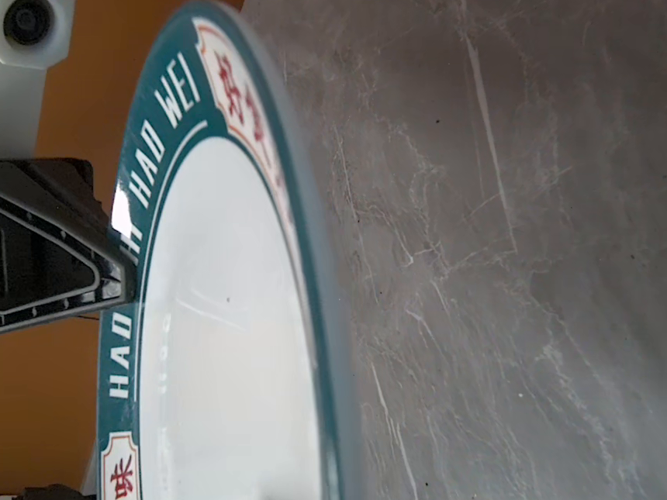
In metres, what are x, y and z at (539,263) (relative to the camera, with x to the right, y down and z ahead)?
(0.096, 0.006, 0.259)

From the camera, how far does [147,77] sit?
13.6cm

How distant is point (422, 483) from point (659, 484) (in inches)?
4.55

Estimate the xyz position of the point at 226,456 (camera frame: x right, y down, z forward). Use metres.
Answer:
(-0.027, 0.047, 0.125)

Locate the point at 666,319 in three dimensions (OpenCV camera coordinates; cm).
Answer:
(12.5, 2.5, 21.3)

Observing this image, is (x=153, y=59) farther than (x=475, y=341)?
No

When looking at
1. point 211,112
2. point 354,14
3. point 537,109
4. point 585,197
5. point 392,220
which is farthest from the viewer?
point 354,14

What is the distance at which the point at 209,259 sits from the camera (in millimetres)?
135

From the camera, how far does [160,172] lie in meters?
0.149

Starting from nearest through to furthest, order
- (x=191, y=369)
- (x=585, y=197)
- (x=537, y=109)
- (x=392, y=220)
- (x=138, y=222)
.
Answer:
(x=191, y=369), (x=138, y=222), (x=585, y=197), (x=537, y=109), (x=392, y=220)

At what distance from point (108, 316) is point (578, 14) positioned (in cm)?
25.4

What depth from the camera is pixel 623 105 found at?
242 millimetres

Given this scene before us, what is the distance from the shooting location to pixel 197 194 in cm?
13.4

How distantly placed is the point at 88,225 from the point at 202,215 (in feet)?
0.262

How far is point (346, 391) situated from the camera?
5.8 cm

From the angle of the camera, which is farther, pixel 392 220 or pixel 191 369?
pixel 392 220

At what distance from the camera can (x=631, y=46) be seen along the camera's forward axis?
0.244m

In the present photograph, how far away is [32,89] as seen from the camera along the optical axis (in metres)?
0.210

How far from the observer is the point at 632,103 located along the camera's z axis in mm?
239

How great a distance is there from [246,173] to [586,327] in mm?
182

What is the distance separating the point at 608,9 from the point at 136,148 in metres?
0.225

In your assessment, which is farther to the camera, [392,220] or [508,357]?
[392,220]

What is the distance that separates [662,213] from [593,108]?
5.8 cm
